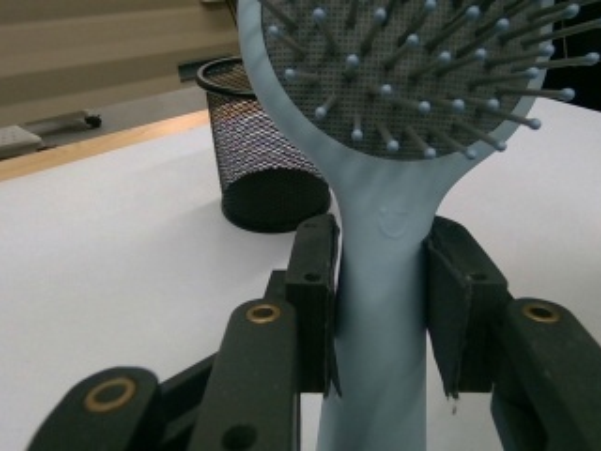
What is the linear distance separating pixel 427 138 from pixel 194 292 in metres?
0.190

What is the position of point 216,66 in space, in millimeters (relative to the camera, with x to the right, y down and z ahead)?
(-54, -104, 273)

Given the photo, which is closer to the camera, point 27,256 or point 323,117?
point 323,117

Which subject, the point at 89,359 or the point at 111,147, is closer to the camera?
the point at 89,359

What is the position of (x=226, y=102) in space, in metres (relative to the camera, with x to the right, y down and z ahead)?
(-0.042, -0.071, 0.240)

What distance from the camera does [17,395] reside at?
0.193 metres

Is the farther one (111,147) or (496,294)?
(111,147)

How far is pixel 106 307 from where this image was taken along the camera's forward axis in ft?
0.770

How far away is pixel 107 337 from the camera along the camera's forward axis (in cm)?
21.7

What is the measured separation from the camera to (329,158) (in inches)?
3.35

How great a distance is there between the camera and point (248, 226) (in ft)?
0.942

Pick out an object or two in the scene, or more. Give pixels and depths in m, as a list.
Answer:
- pale blue handle (380, 320): 0.087 m

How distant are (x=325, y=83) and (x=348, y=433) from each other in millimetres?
74

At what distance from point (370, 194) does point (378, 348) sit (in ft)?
0.108

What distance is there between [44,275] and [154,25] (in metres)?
1.281

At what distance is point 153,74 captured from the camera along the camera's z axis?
4.588ft

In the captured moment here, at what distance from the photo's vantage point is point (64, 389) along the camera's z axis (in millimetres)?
194

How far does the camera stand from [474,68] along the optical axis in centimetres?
7.6
